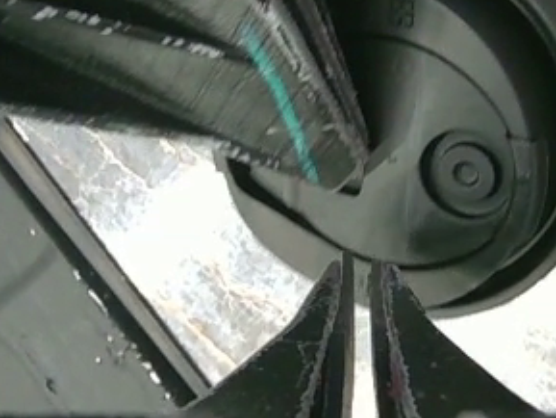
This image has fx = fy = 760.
the round black plastic lid near (x=481, y=85) distance from lens:
13 cm
point (x=212, y=216) distance from lens:
32 cm
point (x=62, y=301) distance from lens:
38 cm
point (x=122, y=264) distance from lens:
36 cm
point (x=458, y=218) distance from lens:
15 cm
point (x=260, y=257) distance from lens:
31 cm
